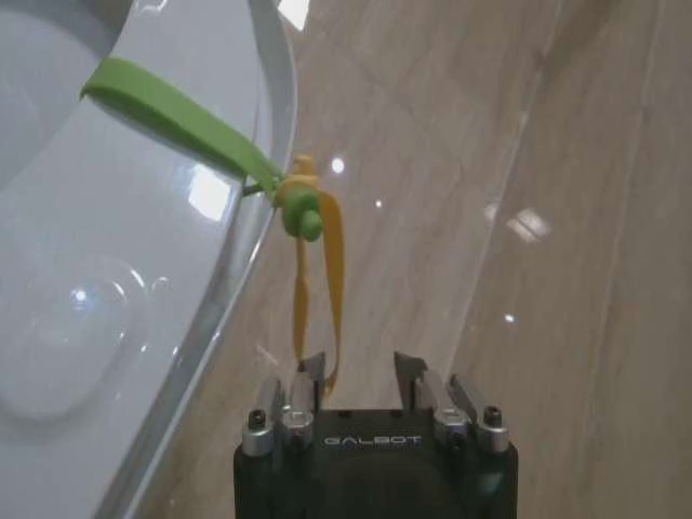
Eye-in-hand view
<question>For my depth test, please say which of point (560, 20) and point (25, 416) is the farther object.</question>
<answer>point (560, 20)</answer>
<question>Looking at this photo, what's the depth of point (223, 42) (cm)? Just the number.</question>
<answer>19.6</answer>
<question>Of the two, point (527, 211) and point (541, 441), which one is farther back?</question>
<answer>point (527, 211)</answer>
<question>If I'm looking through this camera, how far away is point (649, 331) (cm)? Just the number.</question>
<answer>31.8</answer>
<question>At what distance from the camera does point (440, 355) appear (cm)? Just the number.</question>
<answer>58.4</answer>
